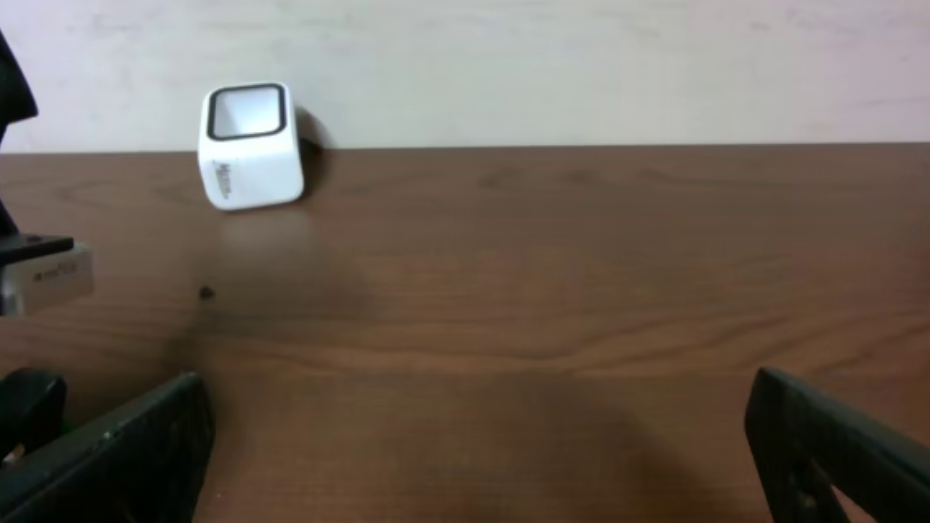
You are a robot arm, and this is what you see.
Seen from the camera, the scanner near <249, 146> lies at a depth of 47.7 centimeters.
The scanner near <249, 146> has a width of 8.9 centimeters.
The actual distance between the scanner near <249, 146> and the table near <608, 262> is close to 33.0 centimeters.
